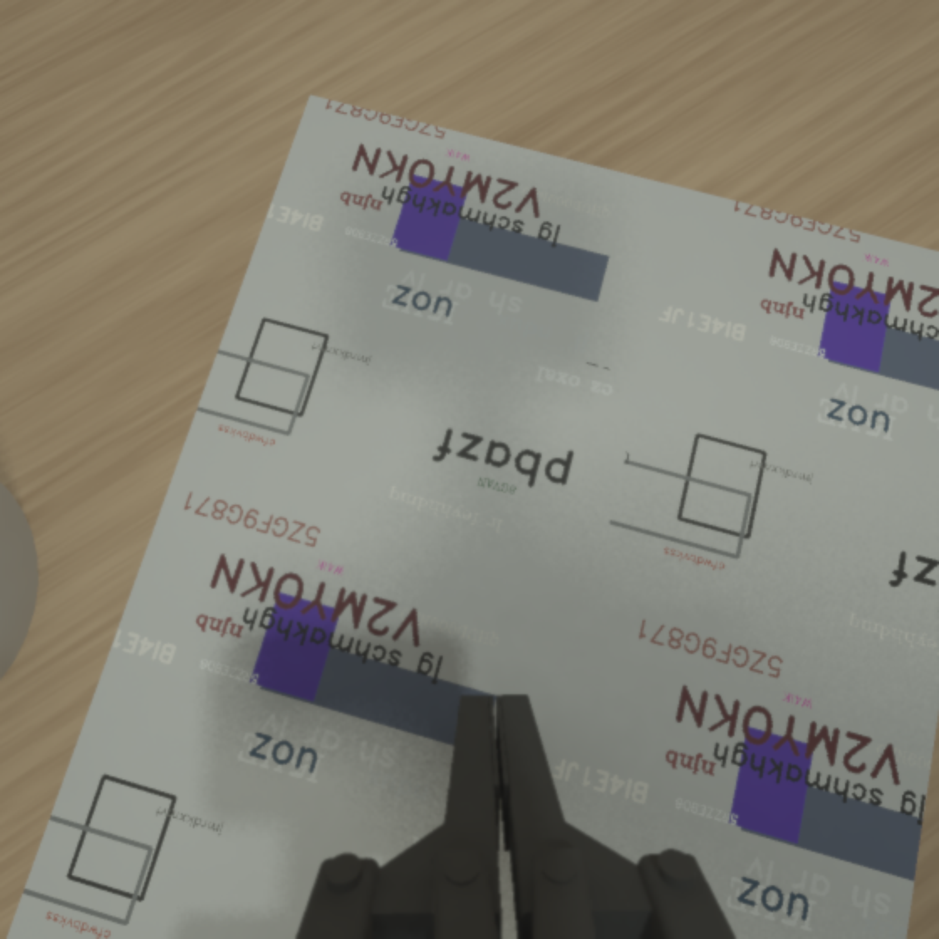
Range to the sheet of paper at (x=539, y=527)? In inches, please. -> Its depth is about 5.8 inches.
What distance is the spot at (x=607, y=39) from the robot's fingertips? In inches, please. -> Roughly 7.8 inches.
Tell me how far the end effector's fingertips are from the spot at (x=465, y=651). In inches, please. -> About 1.2 inches.
Looking at this wrist-camera photo, should the end effector go up or down to be pointed right at the sheet of paper? -> Shift up.
Tell me if the tool tip is pointed at the spot at (x=131, y=591) with no more than 2 inches of miss. -> no
How far ahead, along the approach direction, is the spot at (x=131, y=591) from the gripper fingers? In inches, please. -> Estimated 1.3 inches.
Please say if the sheet of paper is on the left or right of the tool. -> Confirmed: right.
